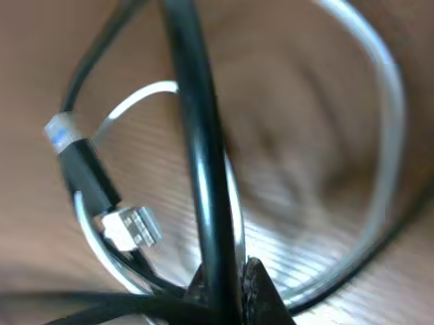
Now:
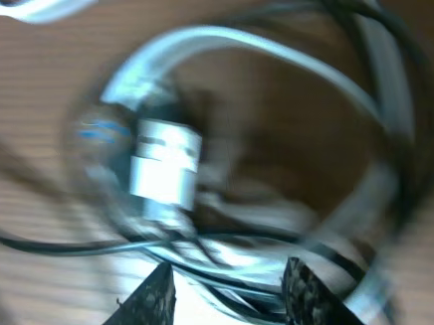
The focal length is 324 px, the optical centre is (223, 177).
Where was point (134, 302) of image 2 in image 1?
on the gripper
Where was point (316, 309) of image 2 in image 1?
on the gripper
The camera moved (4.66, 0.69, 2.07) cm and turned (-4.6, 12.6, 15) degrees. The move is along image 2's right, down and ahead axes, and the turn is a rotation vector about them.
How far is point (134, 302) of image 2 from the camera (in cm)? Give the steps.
Same point in image 1: it moves with the camera, so can't triangulate
Depth ≈ 7.0 cm
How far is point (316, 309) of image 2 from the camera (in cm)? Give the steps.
Same point in image 1: it moves with the camera, so can't triangulate
Depth ≈ 6.7 cm
